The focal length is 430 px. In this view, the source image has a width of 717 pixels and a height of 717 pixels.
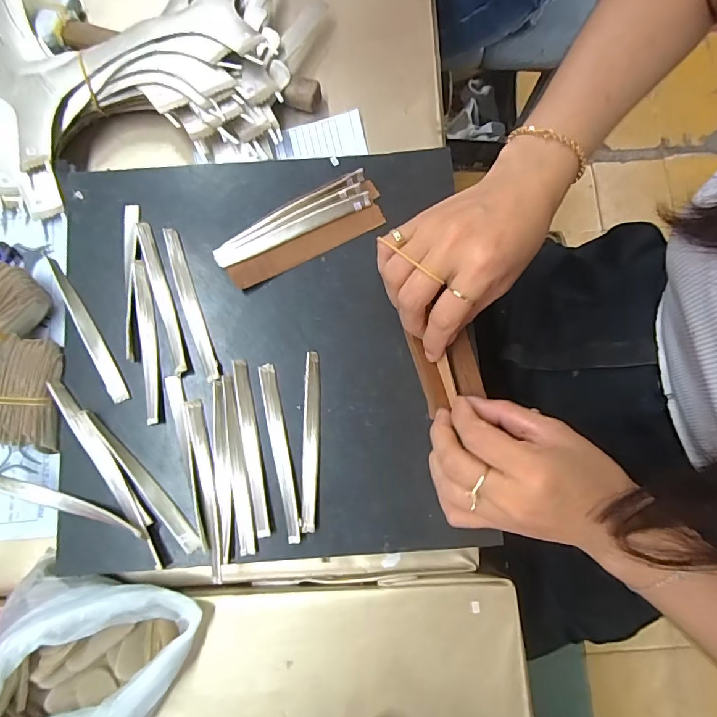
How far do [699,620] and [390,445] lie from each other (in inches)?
8.07

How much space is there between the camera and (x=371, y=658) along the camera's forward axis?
29.9 cm

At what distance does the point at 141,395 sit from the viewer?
1.032 ft

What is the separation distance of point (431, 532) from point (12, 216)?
41.2 centimetres

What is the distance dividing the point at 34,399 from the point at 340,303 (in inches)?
8.79

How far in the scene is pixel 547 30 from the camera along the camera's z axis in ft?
2.089

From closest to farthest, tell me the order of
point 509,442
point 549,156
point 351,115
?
point 509,442
point 549,156
point 351,115

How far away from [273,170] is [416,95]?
0.152m

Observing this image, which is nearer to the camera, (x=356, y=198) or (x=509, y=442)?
(x=509, y=442)

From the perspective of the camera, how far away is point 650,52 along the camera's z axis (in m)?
0.290

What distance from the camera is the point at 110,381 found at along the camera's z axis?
31.2 cm

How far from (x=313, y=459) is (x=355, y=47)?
1.206 ft

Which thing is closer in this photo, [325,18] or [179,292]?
[179,292]

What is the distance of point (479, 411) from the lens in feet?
0.941

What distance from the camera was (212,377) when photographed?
311 mm

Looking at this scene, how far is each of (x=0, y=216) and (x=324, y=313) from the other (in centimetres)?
28.3

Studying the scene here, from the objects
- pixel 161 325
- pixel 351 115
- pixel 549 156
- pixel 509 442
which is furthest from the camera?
pixel 351 115

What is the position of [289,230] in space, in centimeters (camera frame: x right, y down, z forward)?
(-5.2, -9.7, 32.9)

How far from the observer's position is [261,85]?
1.145 feet

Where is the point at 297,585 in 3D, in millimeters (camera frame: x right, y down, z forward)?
(-44, 165, 315)

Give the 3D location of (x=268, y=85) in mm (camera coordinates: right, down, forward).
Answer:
(-73, -220, 350)

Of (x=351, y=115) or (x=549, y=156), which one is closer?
(x=549, y=156)

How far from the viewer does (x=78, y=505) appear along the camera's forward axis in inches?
11.69
